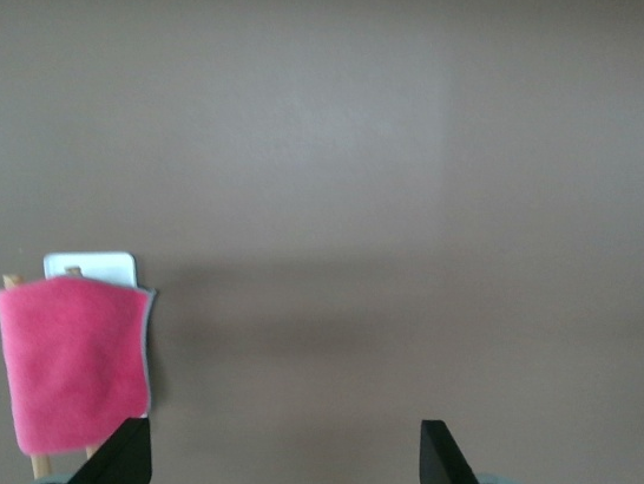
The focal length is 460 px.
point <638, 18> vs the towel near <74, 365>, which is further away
point <638, 18>

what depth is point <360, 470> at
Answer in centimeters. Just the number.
60.7

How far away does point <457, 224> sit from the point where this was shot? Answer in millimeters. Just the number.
572

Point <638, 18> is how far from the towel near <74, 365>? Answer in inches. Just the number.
29.5

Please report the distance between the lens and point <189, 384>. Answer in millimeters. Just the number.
579

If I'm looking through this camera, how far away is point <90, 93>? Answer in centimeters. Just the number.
52.8

